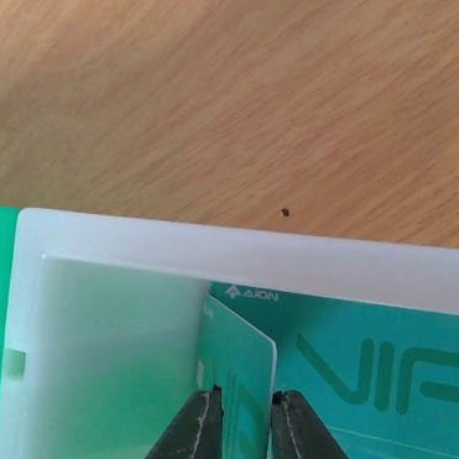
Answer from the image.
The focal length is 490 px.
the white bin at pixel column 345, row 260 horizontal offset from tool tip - Right: 1.6cm.
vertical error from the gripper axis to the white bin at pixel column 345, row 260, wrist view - Up: 3.5cm.
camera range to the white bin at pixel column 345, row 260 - 8.0cm.
